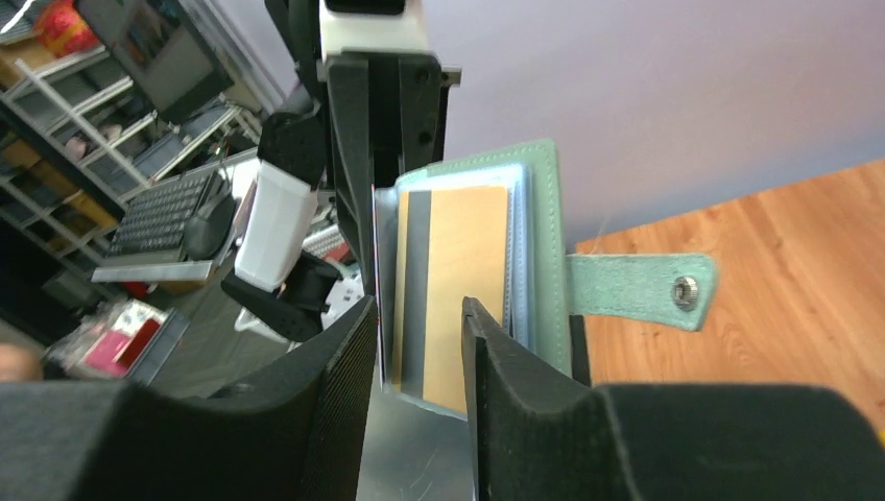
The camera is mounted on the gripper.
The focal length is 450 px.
How far is the tan card near (460, 282) from where the picture was taken in cm? A rough figure will do. Number only.
Answer: 17
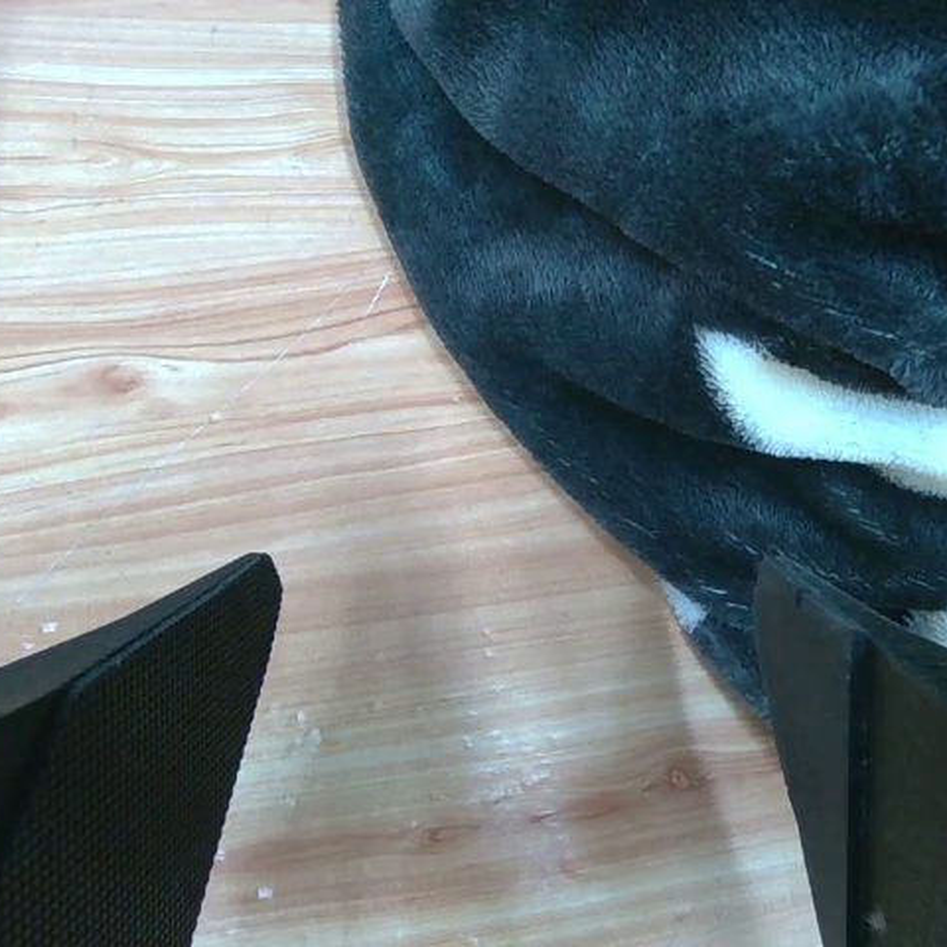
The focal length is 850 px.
How far is the blanket near (648, 444) from where the picture was taken in cm? A rough figure will do. Number only.
Answer: 19
